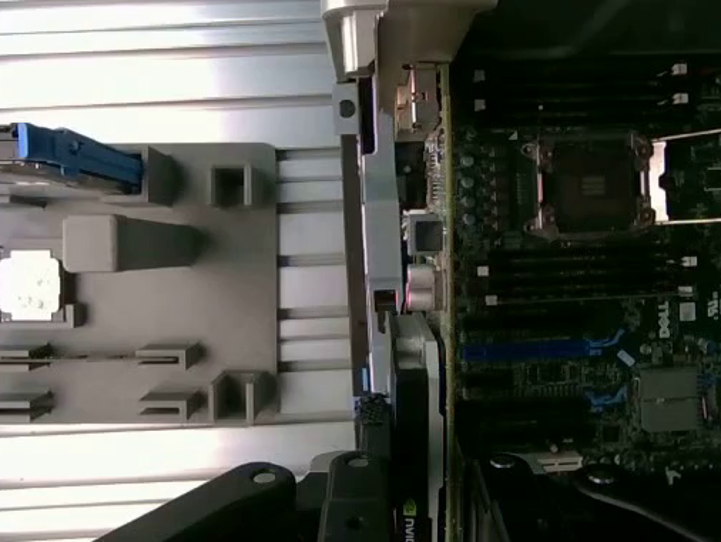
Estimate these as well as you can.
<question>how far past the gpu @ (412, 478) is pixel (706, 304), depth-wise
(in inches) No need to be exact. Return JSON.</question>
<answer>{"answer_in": 10}</answer>
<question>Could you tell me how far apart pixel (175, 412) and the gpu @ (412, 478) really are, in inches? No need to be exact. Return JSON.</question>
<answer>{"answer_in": 12}</answer>
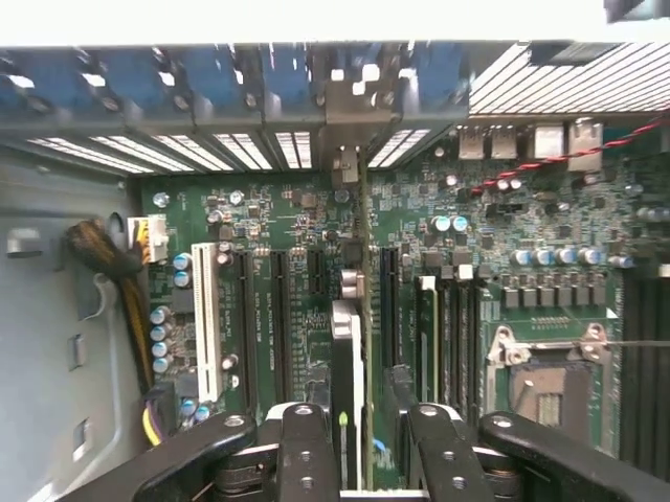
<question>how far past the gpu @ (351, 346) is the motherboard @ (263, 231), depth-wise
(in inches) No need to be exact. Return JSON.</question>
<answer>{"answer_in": 3}</answer>
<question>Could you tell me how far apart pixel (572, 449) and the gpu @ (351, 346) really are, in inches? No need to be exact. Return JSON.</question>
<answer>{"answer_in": 3}</answer>
